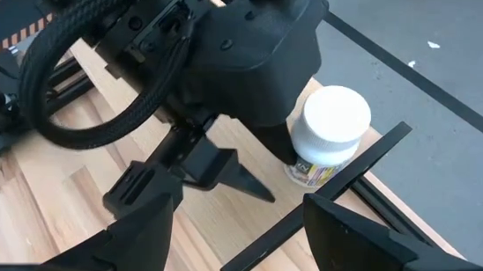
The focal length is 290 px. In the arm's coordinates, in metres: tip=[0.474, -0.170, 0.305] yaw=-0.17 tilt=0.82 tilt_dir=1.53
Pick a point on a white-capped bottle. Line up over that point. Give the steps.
White-capped bottle: at (331, 135)
Spot straight below the gripper: (250, 249)
Gap right in the image ~ 0.059 m
Gap up in the image ~ 0.065 m
Image right, in the arm's axes = (cos(yaw), sin(yaw)) = (cos(-0.17), sin(-0.17)) = (0.986, -0.169)
Image up, in the arm's axes = (-sin(yaw), cos(yaw)) = (0.169, 0.986)
Move = gap right * image right + gap up * image up = 0.059 * (0.986, -0.169) + 0.065 * (0.169, 0.986) = (0.069, 0.054) m
New position = tip + move = (0.474, -0.170) + (0.069, 0.054) = (0.543, -0.116) m
Length of the move = sqrt(0.069**2 + 0.054**2) = 0.088 m
Already lined up (within 0.02 m)? 0.088 >= 0.02, so no
